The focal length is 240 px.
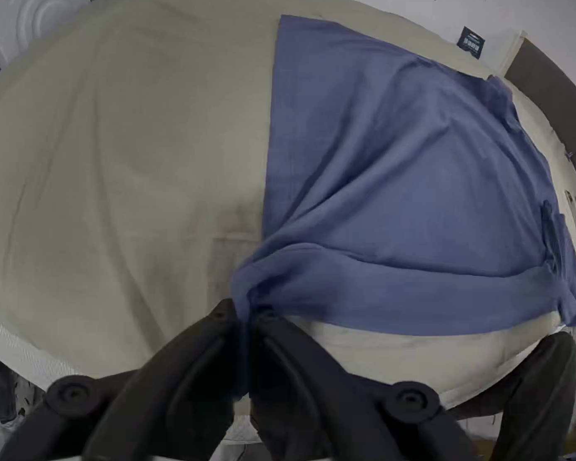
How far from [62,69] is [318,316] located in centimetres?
46.8

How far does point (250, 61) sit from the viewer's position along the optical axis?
0.227 meters

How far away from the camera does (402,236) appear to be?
0.197 m

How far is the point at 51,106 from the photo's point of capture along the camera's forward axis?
15.2cm

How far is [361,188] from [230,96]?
147 mm

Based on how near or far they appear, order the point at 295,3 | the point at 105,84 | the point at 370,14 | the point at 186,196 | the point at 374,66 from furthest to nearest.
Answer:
1. the point at 370,14
2. the point at 295,3
3. the point at 374,66
4. the point at 105,84
5. the point at 186,196

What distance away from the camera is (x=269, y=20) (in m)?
0.308

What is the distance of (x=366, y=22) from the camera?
1.409ft

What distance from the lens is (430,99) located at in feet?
0.830

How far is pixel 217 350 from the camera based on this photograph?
77 mm

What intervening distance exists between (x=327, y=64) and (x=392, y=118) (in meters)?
0.102

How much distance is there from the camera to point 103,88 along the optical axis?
174mm

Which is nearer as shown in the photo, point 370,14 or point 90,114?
point 90,114

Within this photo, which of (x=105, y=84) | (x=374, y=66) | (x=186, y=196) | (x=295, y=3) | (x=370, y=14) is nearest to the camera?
(x=186, y=196)

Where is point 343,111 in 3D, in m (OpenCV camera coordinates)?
(0.060, -0.117, 0.216)

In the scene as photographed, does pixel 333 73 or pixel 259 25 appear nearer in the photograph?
pixel 333 73

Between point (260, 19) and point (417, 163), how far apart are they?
0.359m

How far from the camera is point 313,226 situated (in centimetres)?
17.0

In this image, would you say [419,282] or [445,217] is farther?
[445,217]

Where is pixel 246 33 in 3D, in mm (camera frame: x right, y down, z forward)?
(-50, -290, 264)

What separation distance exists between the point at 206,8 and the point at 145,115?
1.254ft

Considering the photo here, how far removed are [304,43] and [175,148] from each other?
24.6cm

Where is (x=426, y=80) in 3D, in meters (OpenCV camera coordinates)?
(0.222, -0.213, 0.273)
